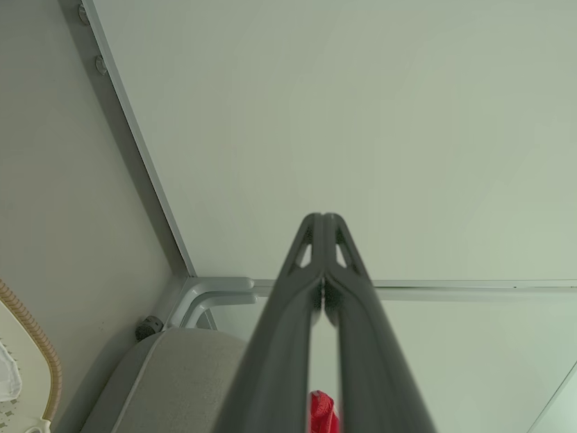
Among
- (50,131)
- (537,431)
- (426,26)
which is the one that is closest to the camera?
(426,26)

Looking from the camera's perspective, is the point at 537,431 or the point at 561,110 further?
the point at 537,431

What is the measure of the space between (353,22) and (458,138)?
0.286 meters

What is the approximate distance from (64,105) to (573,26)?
2.842ft

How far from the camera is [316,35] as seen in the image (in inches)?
21.88

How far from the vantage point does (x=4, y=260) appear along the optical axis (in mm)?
521

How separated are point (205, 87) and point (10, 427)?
0.575 metres

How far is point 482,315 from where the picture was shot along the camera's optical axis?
86.0cm

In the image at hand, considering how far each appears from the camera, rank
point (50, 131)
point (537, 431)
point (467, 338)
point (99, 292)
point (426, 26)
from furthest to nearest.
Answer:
1. point (537, 431)
2. point (467, 338)
3. point (99, 292)
4. point (50, 131)
5. point (426, 26)

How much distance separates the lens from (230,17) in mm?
560

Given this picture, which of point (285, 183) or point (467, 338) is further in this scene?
point (467, 338)

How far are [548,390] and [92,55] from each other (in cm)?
155.0

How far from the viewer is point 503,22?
48.7cm

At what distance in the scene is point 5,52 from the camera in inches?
20.16

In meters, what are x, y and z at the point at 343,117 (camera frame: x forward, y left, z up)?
(0.633, -0.105, 0.189)

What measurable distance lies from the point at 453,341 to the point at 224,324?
0.674 m

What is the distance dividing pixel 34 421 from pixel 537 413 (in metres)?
1.422

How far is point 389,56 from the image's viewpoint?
0.555 m

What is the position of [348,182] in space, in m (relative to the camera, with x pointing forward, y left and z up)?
(0.714, -0.130, 0.074)

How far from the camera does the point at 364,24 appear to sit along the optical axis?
0.535 metres

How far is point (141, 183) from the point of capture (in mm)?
845

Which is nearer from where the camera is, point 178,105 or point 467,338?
point 178,105

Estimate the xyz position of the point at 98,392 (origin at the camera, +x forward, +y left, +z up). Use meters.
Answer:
(0.711, 0.384, -0.357)
